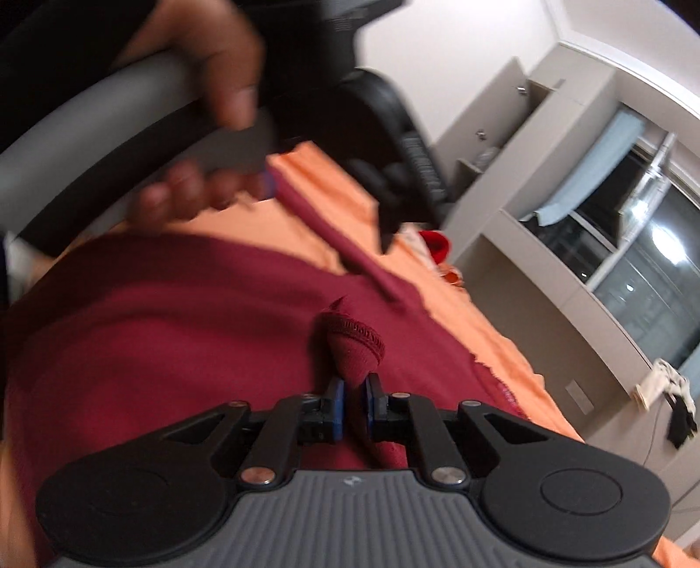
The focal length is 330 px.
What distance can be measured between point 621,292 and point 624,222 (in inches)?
26.17

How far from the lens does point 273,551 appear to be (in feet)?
0.136

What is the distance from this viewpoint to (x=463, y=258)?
2009mm

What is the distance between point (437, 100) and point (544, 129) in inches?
29.55

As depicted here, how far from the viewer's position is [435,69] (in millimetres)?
1511

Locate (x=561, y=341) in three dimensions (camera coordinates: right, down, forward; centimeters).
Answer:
(141.6, 24.5, 189.3)

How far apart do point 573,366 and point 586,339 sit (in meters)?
0.531

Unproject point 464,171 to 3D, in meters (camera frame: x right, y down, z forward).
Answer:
(0.825, -1.019, 2.193)

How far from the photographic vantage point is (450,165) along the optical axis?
6.909 ft

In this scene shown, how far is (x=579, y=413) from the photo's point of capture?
1723 millimetres

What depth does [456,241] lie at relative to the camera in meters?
1.979

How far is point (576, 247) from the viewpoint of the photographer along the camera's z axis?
2104mm

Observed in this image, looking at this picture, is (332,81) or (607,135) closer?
(332,81)

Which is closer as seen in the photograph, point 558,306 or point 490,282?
point 558,306

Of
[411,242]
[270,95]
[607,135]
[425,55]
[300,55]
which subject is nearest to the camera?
[300,55]

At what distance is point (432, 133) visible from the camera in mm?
1861

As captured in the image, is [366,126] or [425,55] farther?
[425,55]

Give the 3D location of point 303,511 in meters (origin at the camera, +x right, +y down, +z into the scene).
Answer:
(-0.009, 0.038, 0.050)

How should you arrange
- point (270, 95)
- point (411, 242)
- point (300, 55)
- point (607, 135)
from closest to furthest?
point (300, 55)
point (270, 95)
point (411, 242)
point (607, 135)

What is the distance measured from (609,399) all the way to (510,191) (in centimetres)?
154.3

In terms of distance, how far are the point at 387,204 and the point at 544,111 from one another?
2341mm

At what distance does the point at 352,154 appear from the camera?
15.0 centimetres

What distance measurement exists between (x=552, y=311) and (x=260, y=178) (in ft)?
7.519
